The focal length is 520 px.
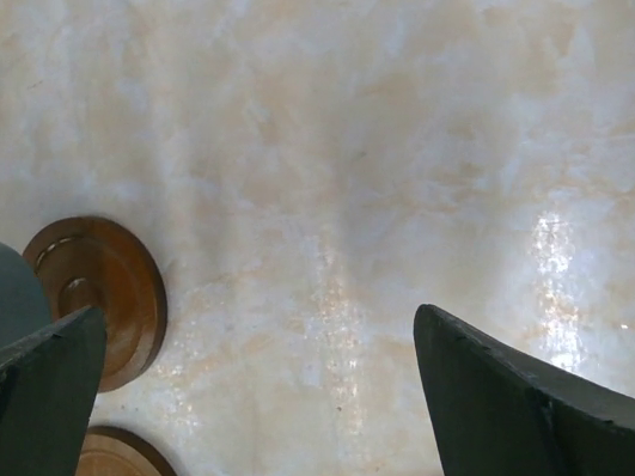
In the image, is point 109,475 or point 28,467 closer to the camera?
point 28,467

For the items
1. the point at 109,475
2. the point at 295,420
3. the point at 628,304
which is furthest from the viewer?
the point at 109,475

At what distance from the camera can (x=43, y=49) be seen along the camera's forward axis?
1.017 feet

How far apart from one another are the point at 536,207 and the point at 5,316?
24.3cm

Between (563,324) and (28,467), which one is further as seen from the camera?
(563,324)

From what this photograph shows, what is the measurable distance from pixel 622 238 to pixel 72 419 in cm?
22.7

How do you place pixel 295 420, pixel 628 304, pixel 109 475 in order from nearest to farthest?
pixel 628 304
pixel 295 420
pixel 109 475

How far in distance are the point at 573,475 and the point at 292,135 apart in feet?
0.72

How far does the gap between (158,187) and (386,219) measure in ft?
0.44

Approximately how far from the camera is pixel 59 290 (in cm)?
31.2

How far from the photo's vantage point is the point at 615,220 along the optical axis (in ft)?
0.77

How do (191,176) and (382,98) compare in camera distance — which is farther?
(191,176)

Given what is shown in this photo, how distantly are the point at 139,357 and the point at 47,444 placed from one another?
0.20 metres

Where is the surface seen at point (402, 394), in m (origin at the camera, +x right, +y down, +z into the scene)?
(0.043, 0.079, 0.267)

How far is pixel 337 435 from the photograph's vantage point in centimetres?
27.8

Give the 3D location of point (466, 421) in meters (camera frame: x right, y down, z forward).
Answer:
(0.032, 0.039, 0.113)

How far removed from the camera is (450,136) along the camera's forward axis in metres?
0.25

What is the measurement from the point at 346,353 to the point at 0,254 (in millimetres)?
178

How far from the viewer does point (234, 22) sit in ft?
0.90

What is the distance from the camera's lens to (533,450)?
0.09m

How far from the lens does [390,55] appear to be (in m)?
0.26

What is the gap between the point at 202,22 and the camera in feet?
0.92

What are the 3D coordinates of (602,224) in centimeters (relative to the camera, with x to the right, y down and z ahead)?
(12.4, -0.6, 23.6)
